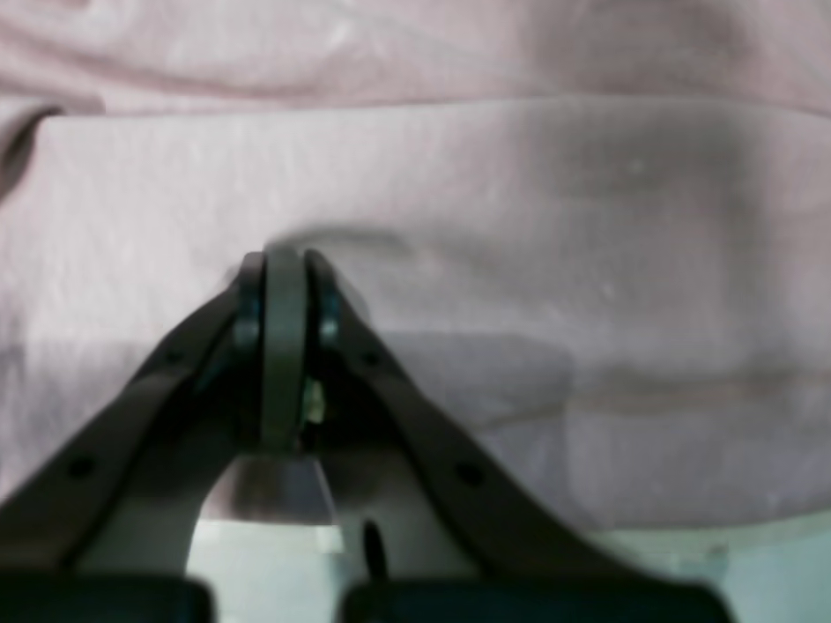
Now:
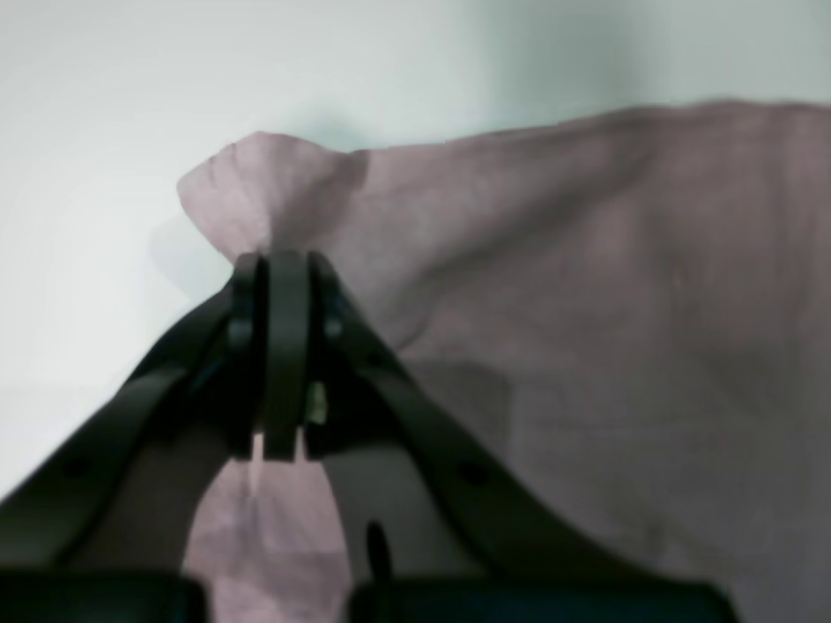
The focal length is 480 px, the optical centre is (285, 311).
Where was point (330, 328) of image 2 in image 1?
on the gripper
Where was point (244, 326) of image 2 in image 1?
on the gripper
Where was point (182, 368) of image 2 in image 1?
on the gripper
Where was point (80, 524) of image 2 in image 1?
on the gripper
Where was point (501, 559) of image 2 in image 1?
on the gripper
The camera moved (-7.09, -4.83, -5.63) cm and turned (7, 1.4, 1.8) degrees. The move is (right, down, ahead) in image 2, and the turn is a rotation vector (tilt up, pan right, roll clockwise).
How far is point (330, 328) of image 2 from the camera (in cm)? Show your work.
Match in image 1: it moves with the camera, so can't triangulate
Depth by eye: about 9.3 cm
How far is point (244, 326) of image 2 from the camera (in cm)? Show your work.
Match in image 1: it moves with the camera, so can't triangulate
Depth by eye: about 9.4 cm
